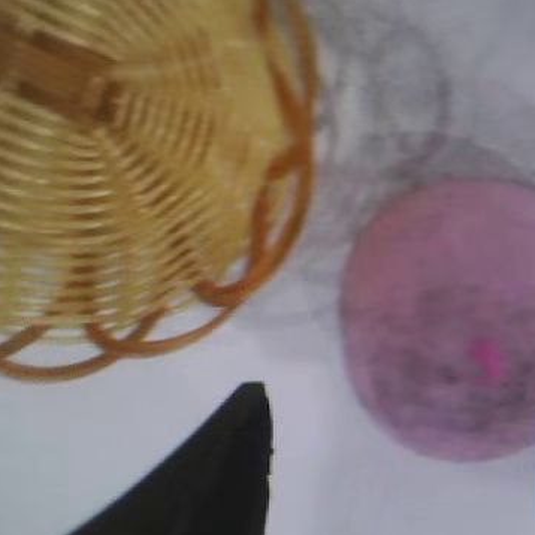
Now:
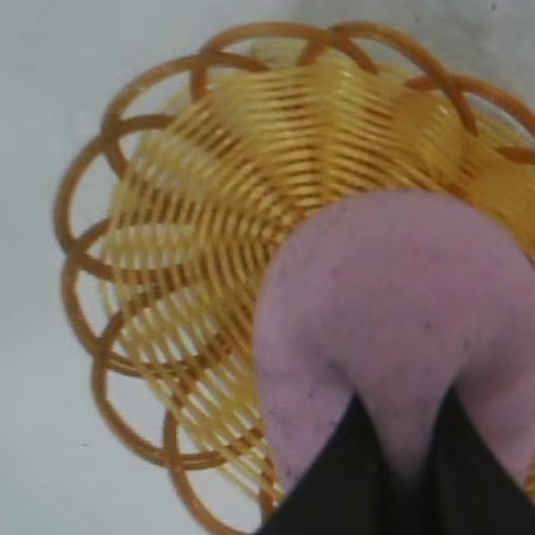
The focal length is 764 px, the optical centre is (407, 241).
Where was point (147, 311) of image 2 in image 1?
out of view
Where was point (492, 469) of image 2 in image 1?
on the gripper
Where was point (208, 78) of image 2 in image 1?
out of view
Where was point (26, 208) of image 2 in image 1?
out of view
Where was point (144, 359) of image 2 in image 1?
out of view
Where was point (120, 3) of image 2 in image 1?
out of view
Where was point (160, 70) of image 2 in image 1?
out of view
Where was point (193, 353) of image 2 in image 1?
out of view
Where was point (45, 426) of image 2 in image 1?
out of view
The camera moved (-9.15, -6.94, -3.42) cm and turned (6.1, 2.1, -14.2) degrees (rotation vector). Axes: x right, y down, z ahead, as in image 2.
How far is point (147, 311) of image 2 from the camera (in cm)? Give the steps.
Same point in image 1: out of view, so can't triangulate
Depth by eye ≈ 18.6 cm
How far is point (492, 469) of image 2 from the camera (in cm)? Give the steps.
Same point in image 1: it moves with the camera, so can't triangulate
Depth by eye ≈ 9.3 cm
